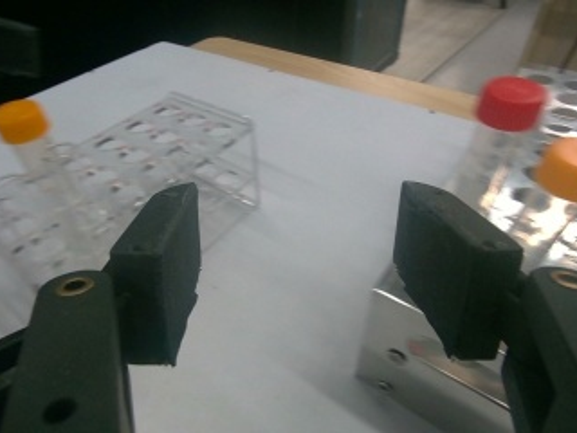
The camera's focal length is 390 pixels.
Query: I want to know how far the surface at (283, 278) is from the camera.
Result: About 247 millimetres
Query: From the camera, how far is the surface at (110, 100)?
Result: About 430 millimetres
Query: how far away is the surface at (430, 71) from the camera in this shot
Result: About 2138 millimetres
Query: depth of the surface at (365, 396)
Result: About 194 millimetres
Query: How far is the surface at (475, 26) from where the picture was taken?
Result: About 2670 millimetres
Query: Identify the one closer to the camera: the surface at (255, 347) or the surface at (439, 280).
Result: The surface at (439, 280)
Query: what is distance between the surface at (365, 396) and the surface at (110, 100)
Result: About 400 millimetres
